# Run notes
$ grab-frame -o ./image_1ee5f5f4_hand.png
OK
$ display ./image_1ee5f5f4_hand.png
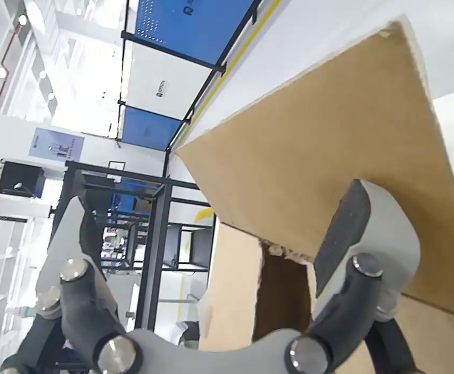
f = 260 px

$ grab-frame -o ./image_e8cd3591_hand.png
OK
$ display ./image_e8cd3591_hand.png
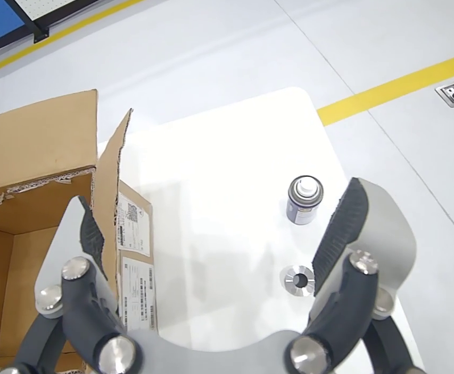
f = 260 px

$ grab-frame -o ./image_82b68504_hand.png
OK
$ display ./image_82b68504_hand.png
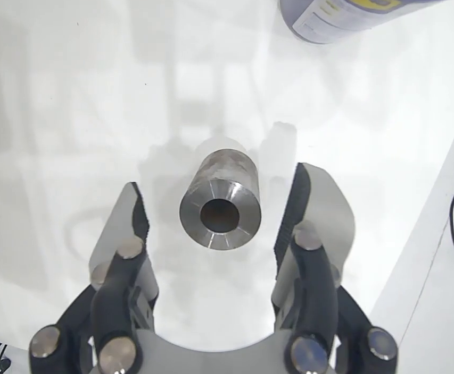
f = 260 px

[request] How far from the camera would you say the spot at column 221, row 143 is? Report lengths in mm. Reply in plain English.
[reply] Somewhere near 155 millimeters.
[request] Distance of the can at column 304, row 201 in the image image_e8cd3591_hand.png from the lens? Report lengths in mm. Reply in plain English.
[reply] It's about 326 millimeters away.
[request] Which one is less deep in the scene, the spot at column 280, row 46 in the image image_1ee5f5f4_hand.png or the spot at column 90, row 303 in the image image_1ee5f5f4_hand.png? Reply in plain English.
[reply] The spot at column 90, row 303 in the image image_1ee5f5f4_hand.png is the nearer one.
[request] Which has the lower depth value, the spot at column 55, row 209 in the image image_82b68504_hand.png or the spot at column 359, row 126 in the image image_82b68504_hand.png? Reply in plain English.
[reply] The spot at column 359, row 126 in the image image_82b68504_hand.png, by the look of it.
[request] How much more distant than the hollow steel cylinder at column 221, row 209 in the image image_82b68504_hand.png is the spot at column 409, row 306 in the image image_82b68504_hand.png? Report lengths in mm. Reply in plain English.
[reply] It's 745 millimeters deeper.
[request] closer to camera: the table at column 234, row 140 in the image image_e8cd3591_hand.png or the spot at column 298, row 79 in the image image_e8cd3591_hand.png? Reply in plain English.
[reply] I'd say the table at column 234, row 140 in the image image_e8cd3591_hand.png.
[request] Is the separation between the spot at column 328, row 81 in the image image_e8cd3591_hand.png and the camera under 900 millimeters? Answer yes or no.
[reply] No.
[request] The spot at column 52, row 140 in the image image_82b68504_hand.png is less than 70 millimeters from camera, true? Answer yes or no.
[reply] No.
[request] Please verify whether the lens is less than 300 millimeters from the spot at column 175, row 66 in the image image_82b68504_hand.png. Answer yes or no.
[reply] Yes.
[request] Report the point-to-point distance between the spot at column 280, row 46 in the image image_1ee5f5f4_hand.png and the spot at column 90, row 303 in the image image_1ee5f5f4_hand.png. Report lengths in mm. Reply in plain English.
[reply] I'd say 2150 millimeters.
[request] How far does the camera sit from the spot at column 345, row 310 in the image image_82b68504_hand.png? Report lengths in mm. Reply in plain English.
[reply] The camera is 74 millimeters from the spot at column 345, row 310 in the image image_82b68504_hand.png.
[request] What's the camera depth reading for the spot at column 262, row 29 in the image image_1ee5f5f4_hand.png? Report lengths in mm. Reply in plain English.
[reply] Estimated at 2186 millimeters.
